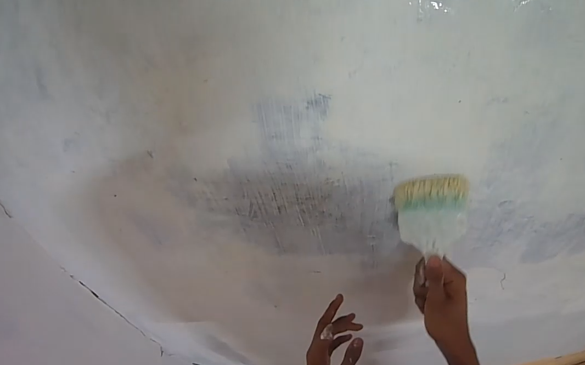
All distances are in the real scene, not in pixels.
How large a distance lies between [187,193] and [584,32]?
1.353 feet

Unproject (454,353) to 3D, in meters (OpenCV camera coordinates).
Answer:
(0.185, 0.207, 0.333)

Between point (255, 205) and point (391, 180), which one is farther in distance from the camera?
point (255, 205)

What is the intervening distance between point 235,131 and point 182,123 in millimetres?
52

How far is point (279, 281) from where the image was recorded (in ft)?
1.65

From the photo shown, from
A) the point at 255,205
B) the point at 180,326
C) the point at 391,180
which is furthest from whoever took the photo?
the point at 180,326

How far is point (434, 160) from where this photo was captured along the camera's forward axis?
0.29 meters

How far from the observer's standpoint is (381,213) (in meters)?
0.36

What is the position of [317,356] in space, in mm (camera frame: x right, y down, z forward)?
(23, 229, 407)

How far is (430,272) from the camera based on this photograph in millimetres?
341

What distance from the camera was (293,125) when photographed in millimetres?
288

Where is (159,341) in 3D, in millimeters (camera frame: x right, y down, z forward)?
(-422, 455, 876)

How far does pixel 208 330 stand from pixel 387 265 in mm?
533

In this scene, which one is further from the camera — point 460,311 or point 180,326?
point 180,326

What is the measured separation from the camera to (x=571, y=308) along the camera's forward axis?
0.54 meters

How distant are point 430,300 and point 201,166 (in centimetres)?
28.8

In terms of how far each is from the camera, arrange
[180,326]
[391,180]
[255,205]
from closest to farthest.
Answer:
1. [391,180]
2. [255,205]
3. [180,326]

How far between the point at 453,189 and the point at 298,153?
0.506 ft

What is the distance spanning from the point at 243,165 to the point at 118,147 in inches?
5.56

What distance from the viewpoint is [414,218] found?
1.078 ft

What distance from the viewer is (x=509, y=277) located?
43.9cm

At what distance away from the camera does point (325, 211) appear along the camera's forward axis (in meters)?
0.36
